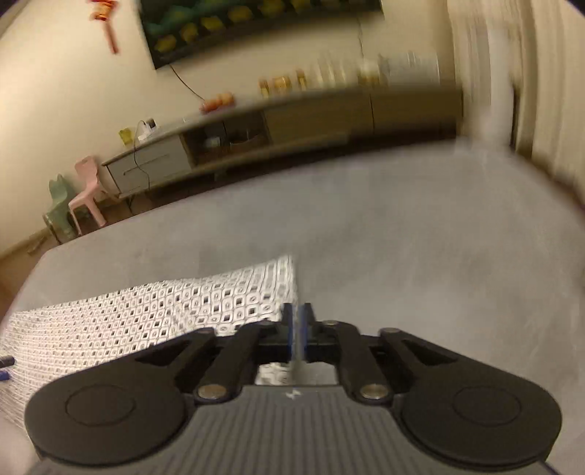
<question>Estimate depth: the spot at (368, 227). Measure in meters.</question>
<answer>The spot at (368, 227) sits about 0.360 m away.</answer>
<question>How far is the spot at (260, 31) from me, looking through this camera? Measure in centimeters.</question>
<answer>Roughly 122.4 cm.</answer>
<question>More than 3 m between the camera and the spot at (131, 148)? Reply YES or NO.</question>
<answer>NO</answer>
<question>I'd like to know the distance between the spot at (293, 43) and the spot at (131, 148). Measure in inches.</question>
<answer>~48.6 in</answer>
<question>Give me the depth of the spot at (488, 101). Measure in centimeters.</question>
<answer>Around 111.1 cm.</answer>
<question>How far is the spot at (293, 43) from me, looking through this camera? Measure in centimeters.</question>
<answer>Its depth is about 133.8 cm.</answer>
